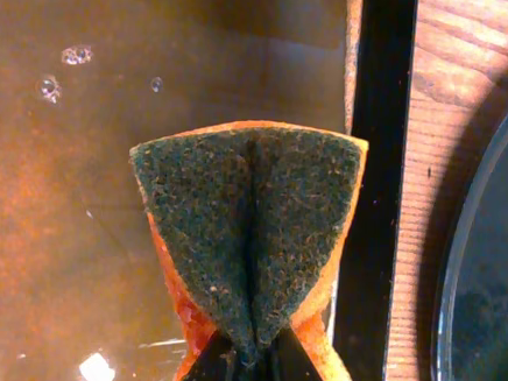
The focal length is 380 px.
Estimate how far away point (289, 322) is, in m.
0.083
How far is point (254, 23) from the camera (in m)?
0.166
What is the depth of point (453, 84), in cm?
18.9
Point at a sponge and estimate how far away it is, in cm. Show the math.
Position in the image: (251, 182)
Endpoints: (245, 363), (249, 121)
Size in the image = √((249 − 245)² + (363 − 121)²) = 242 px
Physical size ≈ 5.7 cm
Distance from the camera = focal length × physical size / size in the image = 380 × 5.7 / 242 = 9.0 cm
